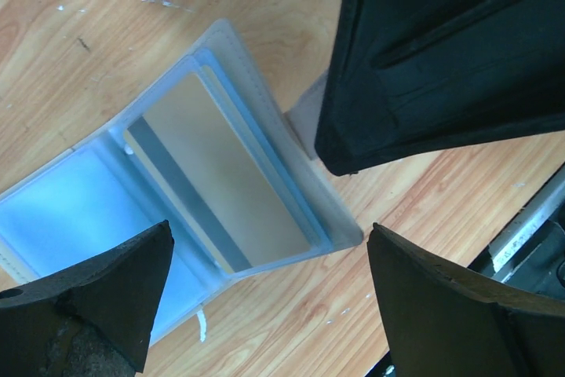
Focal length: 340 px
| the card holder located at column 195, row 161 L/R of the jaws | left |
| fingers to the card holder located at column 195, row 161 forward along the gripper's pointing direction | 2 centimetres |
